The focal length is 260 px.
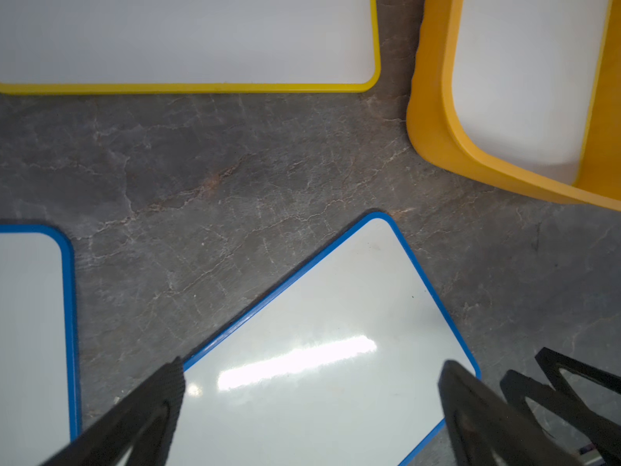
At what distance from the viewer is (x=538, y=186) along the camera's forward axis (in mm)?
198

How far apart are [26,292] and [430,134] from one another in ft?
1.038

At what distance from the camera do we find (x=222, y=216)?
0.697ft

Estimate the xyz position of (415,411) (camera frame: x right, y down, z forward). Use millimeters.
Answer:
(104, 166, 265)

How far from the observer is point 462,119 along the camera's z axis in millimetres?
255

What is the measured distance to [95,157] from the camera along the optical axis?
0.619 feet

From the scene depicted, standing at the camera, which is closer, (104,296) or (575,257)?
(104,296)

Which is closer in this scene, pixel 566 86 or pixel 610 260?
pixel 566 86

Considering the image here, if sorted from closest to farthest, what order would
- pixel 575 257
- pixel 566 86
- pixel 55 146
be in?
1. pixel 55 146
2. pixel 566 86
3. pixel 575 257

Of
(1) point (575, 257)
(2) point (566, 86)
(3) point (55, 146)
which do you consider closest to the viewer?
(3) point (55, 146)

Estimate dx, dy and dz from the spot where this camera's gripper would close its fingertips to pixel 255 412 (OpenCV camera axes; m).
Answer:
(-0.046, 0.095, 0.130)

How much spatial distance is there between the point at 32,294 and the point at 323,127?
251 millimetres

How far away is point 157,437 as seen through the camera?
3.18 inches

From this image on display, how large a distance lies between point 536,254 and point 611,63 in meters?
0.201

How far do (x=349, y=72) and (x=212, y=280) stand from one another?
0.204 meters

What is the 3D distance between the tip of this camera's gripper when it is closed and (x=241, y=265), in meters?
0.136

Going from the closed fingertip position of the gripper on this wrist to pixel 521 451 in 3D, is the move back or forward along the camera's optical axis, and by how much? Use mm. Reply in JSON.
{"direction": "back", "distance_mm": 32}

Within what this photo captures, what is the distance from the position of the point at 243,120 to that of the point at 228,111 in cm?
1.4

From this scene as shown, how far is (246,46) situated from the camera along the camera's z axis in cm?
20.8

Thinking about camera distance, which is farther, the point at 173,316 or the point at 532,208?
the point at 532,208

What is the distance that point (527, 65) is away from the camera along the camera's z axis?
0.267 m

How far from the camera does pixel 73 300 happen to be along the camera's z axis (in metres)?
0.188

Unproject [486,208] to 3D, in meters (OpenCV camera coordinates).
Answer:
(0.181, -0.024, 0.274)

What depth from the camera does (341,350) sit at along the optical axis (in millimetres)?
243

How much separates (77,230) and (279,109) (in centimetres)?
17.7

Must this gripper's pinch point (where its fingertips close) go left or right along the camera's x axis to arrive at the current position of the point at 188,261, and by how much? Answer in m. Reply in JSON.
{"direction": "left", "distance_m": 0.096}

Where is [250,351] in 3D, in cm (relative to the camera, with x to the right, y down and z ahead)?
(-5.1, 9.4, 22.2)
